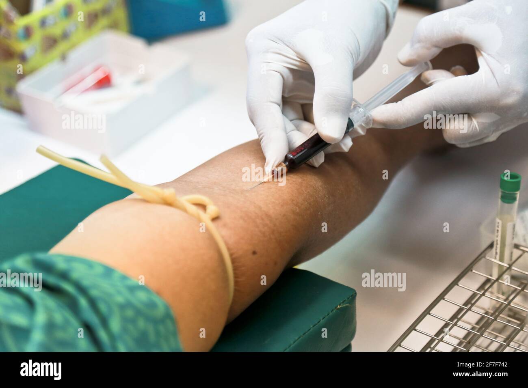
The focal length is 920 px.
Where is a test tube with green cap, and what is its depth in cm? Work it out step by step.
Position in the image: (505, 224)
Opposite edges: (498, 292), (511, 172)
Apparent size = sqrt((511 - 498)^2 + (292 - 172)^2) = 121 px
Real size ≈ 9.0 cm
Distance = focal length * real size / apparent size = 920 * 9.0 / 121 = 68.4 cm
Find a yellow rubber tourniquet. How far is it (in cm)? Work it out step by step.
Position in the image: (153, 198)
Opposite edges: (40, 145), (230, 256)
Apparent size = sqrt((230 - 40)^2 + (256 - 145)^2) = 220 px
Real size ≈ 14.5 cm
Distance = focal length * real size / apparent size = 920 * 14.5 / 220 = 60.6 cm
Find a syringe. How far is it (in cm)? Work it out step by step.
Position in the image: (353, 123)
Opposite edges: (254, 186), (429, 64)
Apparent size = sqrt((429 - 254)^2 + (186 - 64)^2) = 213 px
Real size ≈ 16.0 cm
Distance = focal length * real size / apparent size = 920 * 16.0 / 213 = 69.1 cm
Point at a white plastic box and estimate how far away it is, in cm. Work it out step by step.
Position in the image: (110, 117)
Opposite edges: (24, 112), (188, 74)
Apparent size = sqrt((188 - 24)^2 + (112 - 74)^2) = 168 px
Real size ≈ 17.2 cm
Distance = focal length * real size / apparent size = 920 * 17.2 / 168 = 94.2 cm
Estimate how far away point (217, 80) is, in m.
1.016
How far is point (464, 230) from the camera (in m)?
0.770
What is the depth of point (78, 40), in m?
1.000
